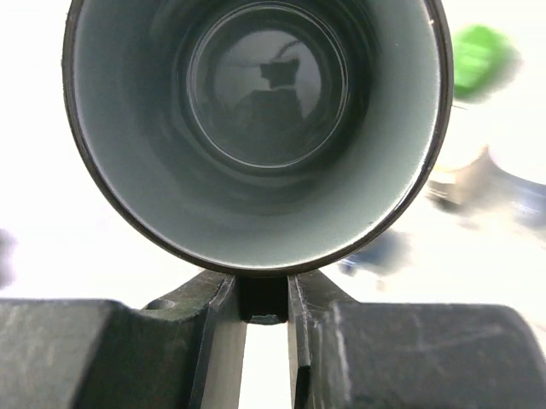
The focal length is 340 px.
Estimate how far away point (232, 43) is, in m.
0.134
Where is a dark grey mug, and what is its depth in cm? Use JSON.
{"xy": [260, 135], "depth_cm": 14.3}
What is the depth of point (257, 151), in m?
0.145
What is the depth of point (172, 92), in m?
0.128
